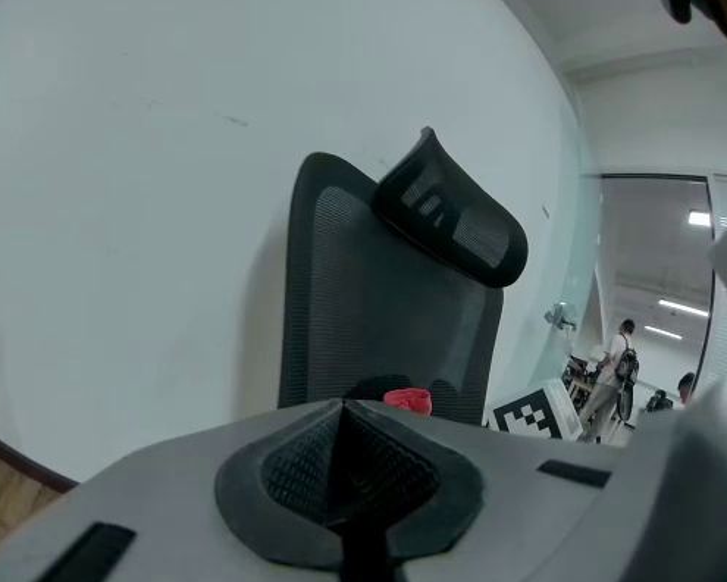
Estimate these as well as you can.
Question: Which sits further from the lens, pixel x=469, y=253 or pixel x=193, y=180?
Answer: pixel x=469, y=253

Question: the depth at pixel x=505, y=243 in m?
Answer: 0.402 m

Question: For this image, determine the depth of pixel x=197, y=293. (Unit: m)
Answer: 0.282 m

